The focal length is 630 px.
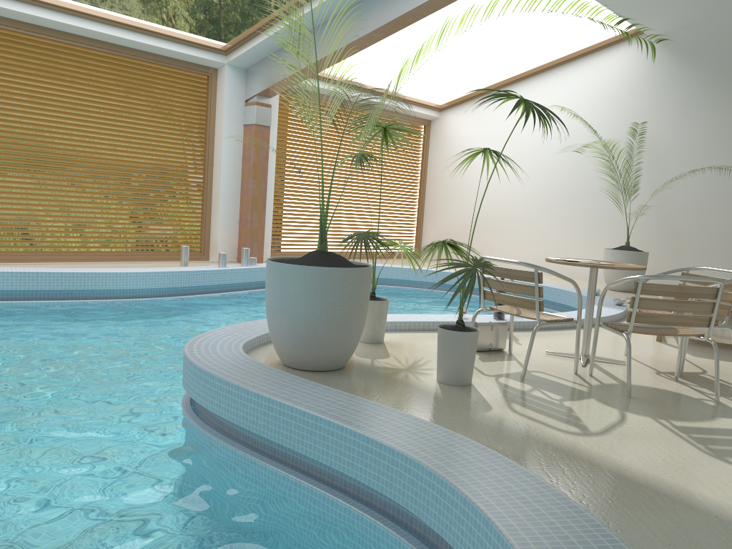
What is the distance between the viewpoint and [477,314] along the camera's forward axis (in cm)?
442

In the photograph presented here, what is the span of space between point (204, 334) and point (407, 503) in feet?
7.55

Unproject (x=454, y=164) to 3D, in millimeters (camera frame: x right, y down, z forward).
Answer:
(1853, -2318, 13306)

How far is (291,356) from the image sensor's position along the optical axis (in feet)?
12.4

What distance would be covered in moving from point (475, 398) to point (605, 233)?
854 centimetres

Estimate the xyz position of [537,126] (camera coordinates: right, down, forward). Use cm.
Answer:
(324, -280, 1195)

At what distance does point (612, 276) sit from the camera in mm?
9820

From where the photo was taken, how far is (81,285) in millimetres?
7115

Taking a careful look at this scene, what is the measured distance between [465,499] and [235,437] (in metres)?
1.64

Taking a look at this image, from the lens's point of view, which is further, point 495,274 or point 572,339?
point 572,339

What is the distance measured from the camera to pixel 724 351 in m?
5.41

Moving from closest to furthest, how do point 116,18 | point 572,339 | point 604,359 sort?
point 604,359 → point 572,339 → point 116,18

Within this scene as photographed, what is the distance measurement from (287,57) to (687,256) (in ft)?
23.0

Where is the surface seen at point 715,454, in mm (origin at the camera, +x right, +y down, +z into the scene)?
(1569, 811, 2849)

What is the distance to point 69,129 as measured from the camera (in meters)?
8.62

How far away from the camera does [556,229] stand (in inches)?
462

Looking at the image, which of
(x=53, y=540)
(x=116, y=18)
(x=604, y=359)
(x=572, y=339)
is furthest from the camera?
(x=116, y=18)

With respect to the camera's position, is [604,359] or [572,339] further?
[572,339]

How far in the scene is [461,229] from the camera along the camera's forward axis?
13.2m

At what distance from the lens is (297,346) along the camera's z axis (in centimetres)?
371

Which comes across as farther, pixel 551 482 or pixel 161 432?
pixel 161 432

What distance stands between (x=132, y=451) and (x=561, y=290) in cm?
701

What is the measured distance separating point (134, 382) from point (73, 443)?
3.61 ft
